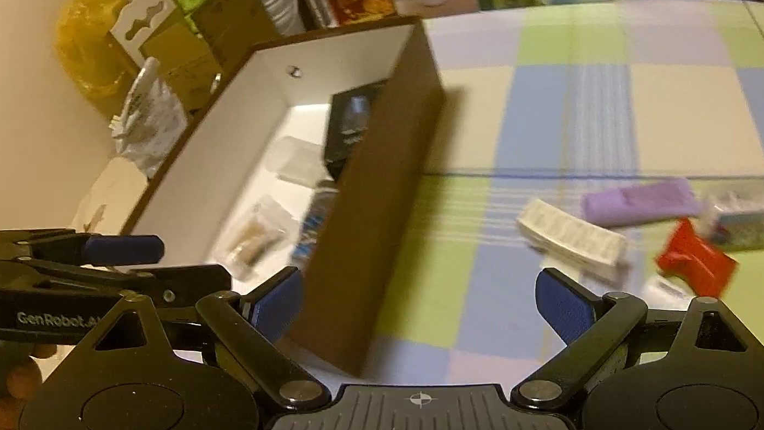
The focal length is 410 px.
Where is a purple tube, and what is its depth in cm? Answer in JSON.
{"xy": [640, 201], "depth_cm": 30.1}
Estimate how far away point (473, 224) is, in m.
0.362
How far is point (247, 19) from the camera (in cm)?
121.6
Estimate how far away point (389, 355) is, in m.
0.300
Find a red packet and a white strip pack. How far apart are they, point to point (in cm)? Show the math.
Red packet: pixel (694, 261), depth ~ 24.6 cm
White strip pack: pixel (574, 237), depth ~ 27.9 cm
Gap in the image plane ~ 9.2 cm
Depth gap = 27.9 - 24.6 = 3.3 cm
Distance = sqrt(gap in the image plane**2 + depth gap**2) = sqrt(9.2**2 + 3.3**2) = 9.8 cm
